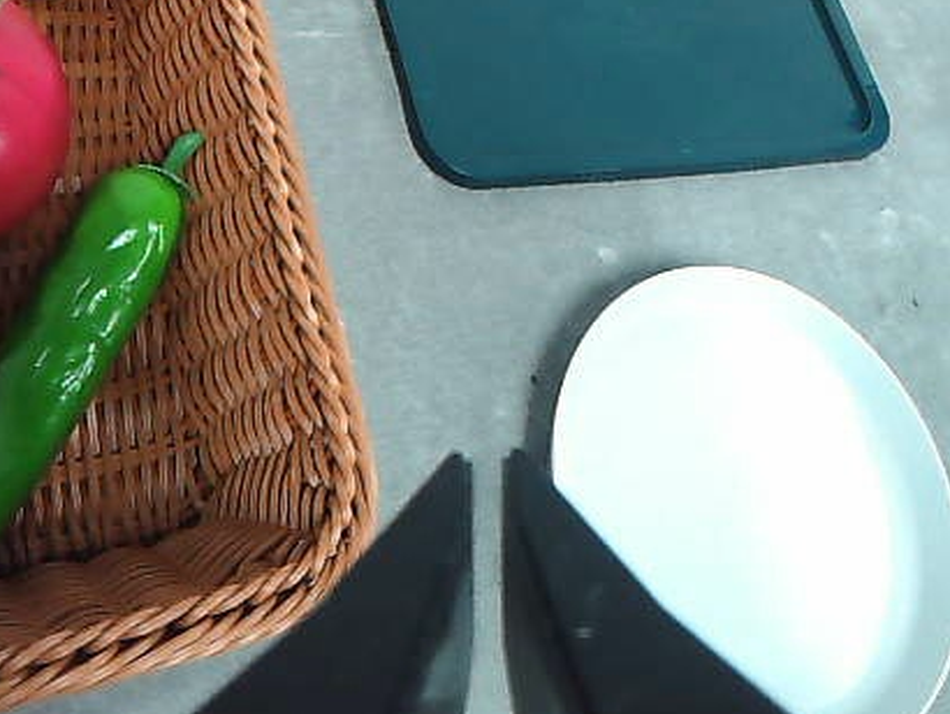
Input: How far laterally do the gripper fingers have to travel to be aligned with the green pepper (mm)? Roughly is fine. Digits only. Count right as positive.
Output: -123
Input: How much farther forward along the gripper's axis is the green pepper than the fingertips (mm)? Roughly is fine. Digits only.
Output: 145
